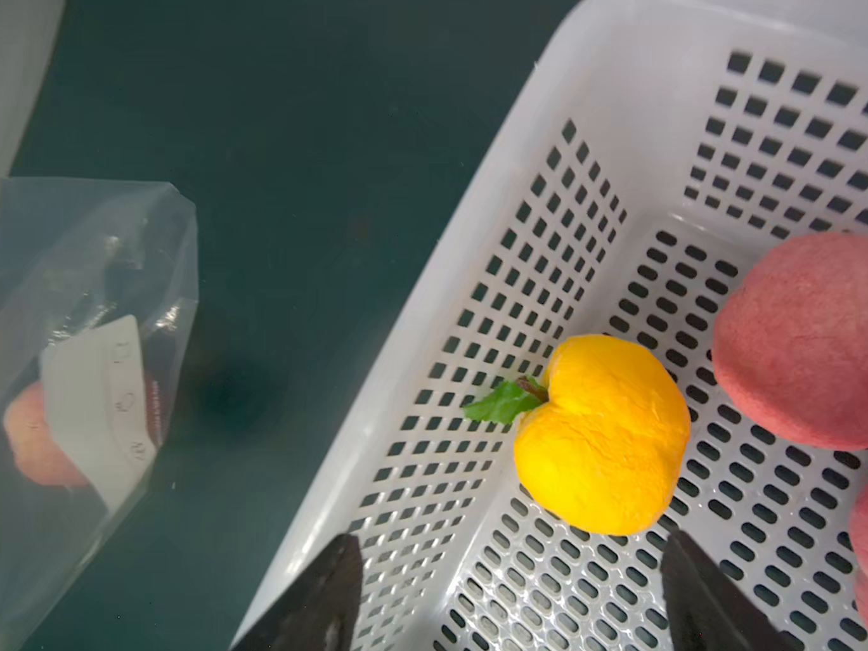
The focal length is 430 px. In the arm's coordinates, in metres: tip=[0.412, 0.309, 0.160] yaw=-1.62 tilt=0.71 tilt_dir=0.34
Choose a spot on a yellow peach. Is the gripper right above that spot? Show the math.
Yellow peach: at (603, 435)
Where the gripper would land: (556, 498)
Error right in the picture ≈ 0.018 m
Error up in the picture ≈ 0.022 m
Picture right, in the arm's axes = (cos(yaw), sin(yaw)) = (cos(-1.62), sin(-1.62)) = (-0.049, -0.999)
Picture up, in the arm's axes = (-sin(yaw), cos(yaw)) = (0.999, -0.049)
Move = error right * picture right + error up * picture up = 0.018 * (-0.049, -0.999) + 0.022 * (0.999, -0.049) = (0.021, -0.019) m
Goal = tip + move = (0.412, 0.309) + (0.021, -0.019) = (0.433, 0.290) m
Length of the move = sqrt(0.021^2 + (-0.019)^2) = 0.028 m
Lined up (within 0.02 m)? 0.028 >= 0.02, so no
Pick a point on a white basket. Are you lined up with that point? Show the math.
White basket: at (606, 22)
Where the gripper would land: (556, 498)
Error right in the picture ≈ 0.027 m
Error up in the picture ≈ 0.144 m
Picture right, in the arm's axes = (cos(yaw), sin(yaw)) = (cos(-1.62), sin(-1.62)) = (-0.049, -0.999)
Picture up, in the arm's axes = (-sin(yaw), cos(yaw)) = (0.999, -0.049)
Move = error right * picture right + error up * picture up = 0.027 * (-0.049, -0.999) + 0.144 * (0.999, -0.049) = (0.143, -0.034) m
Goal = tip + move = (0.412, 0.309) + (0.143, -0.034) = (0.555, 0.275) m
Length of the move = sqrt(0.143^2 + (-0.034)^2) = 0.147 m
Lined up (within 0.02 m)? 0.147 >= 0.02, so no
